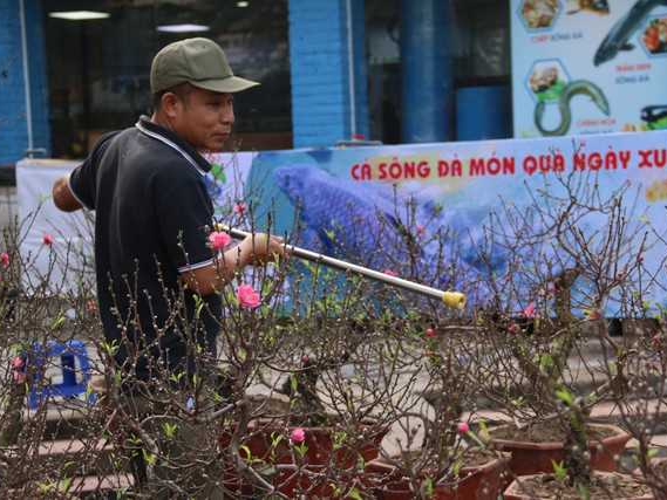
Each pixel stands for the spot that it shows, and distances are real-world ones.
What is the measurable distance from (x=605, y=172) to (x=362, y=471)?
191 inches

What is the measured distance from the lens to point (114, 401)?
132 inches

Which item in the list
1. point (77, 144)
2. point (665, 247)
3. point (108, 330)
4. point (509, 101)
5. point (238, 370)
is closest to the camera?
point (238, 370)

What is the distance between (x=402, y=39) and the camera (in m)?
12.1

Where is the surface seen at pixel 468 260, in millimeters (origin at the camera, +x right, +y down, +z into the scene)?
(940, 74, 8295)

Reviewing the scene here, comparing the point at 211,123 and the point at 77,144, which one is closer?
the point at 211,123

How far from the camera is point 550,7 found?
11.2 m

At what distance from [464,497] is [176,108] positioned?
1.96 metres

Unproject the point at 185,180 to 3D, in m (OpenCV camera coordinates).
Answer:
(-0.44, -0.21, 3.56)

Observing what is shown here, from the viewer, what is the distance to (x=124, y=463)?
3708mm

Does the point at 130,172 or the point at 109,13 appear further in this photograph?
the point at 109,13

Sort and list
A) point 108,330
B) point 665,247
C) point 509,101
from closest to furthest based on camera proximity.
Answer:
point 108,330 < point 665,247 < point 509,101

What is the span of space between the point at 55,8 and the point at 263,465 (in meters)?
10.3

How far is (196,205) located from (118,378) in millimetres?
591

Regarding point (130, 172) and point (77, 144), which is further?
point (77, 144)

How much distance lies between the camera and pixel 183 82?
12.2 ft

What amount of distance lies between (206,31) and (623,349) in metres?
9.90

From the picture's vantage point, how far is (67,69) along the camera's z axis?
14.1 m

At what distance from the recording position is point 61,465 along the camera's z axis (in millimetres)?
3552

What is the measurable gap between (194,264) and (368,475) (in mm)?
906

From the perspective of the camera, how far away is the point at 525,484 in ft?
14.5

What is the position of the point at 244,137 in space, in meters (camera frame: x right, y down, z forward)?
(-0.97, -1.23, 13.00)

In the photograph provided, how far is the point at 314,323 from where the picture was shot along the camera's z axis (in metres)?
5.12
